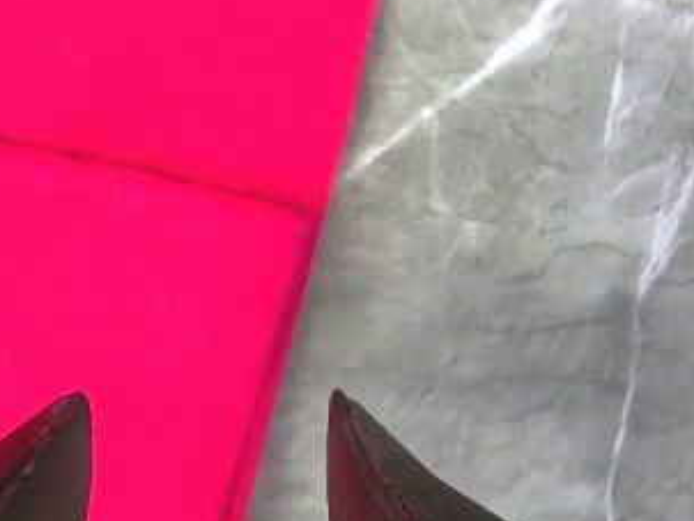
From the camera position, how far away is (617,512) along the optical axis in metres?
0.218

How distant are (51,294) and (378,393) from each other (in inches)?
2.97

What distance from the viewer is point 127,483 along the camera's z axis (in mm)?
198

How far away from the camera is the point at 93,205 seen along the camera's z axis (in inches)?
7.20

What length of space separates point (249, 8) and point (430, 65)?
0.125ft

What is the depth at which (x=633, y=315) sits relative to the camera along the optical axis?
0.205 m

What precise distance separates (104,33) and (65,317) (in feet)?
0.197

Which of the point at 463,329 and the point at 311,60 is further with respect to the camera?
the point at 463,329

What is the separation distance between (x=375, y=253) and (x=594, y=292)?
0.158 feet

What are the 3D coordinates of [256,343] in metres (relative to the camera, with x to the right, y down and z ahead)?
(-0.020, 0.018, 0.193)

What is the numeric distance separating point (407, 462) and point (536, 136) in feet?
0.321

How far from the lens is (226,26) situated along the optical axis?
0.177m

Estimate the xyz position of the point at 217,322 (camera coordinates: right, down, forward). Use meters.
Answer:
(-0.028, 0.013, 0.192)

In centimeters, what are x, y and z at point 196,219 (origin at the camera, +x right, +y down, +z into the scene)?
(-3.1, -0.8, 18.5)

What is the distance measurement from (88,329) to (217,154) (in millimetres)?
47

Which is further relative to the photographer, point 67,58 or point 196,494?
point 196,494

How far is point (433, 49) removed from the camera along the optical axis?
7.31 inches

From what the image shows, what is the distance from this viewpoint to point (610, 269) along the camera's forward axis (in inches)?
7.93

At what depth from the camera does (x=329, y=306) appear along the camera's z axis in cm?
19.8

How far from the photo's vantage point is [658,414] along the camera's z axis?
0.212m
